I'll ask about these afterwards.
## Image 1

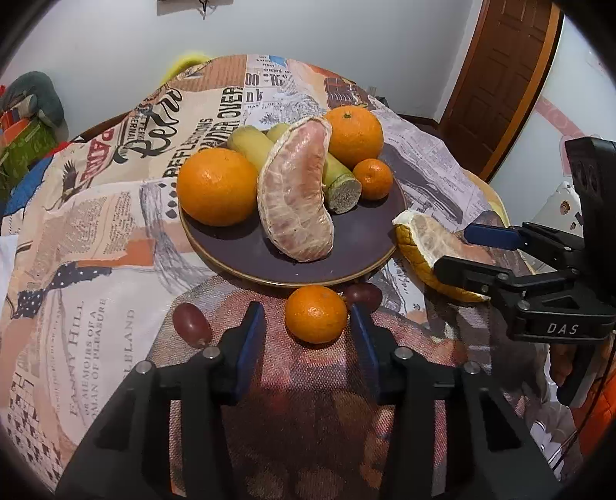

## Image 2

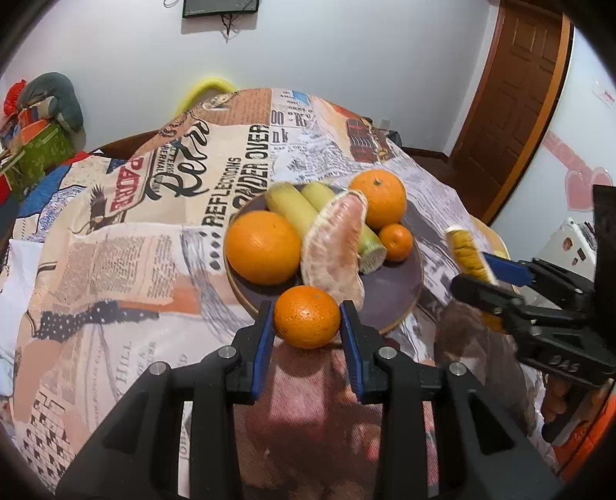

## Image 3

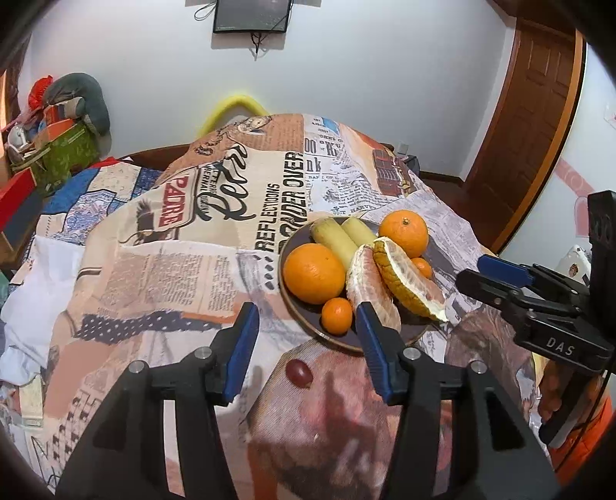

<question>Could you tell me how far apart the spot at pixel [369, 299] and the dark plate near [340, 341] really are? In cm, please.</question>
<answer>4.6</answer>
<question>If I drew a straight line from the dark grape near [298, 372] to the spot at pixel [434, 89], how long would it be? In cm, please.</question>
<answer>199.2</answer>
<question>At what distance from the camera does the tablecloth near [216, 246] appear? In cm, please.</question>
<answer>26.4</answer>
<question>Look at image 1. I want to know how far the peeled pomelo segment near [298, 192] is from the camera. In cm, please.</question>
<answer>14.8</answer>
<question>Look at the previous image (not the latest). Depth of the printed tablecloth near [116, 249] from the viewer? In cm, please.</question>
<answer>18.2</answer>
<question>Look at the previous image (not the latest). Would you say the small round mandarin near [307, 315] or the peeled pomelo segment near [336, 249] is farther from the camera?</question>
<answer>peeled pomelo segment</answer>
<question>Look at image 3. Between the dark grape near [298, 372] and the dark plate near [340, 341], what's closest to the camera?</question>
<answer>dark grape</answer>
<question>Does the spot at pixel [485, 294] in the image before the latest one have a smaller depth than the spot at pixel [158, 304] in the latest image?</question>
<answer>yes</answer>
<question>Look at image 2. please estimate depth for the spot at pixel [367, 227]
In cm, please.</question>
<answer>23.6</answer>
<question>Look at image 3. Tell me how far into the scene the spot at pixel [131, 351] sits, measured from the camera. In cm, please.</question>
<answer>16.0</answer>
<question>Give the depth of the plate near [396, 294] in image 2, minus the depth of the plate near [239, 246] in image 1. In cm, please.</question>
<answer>4.2</answer>
